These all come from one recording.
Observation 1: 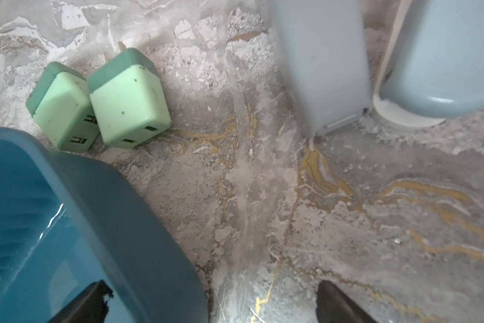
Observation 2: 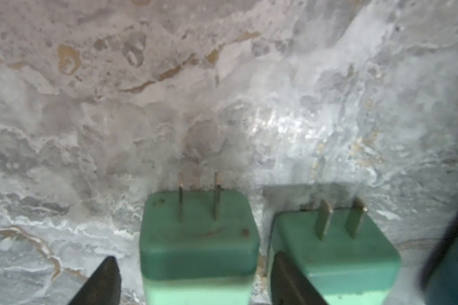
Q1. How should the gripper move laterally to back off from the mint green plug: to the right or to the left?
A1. left

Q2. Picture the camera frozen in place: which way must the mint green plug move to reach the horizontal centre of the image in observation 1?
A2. right

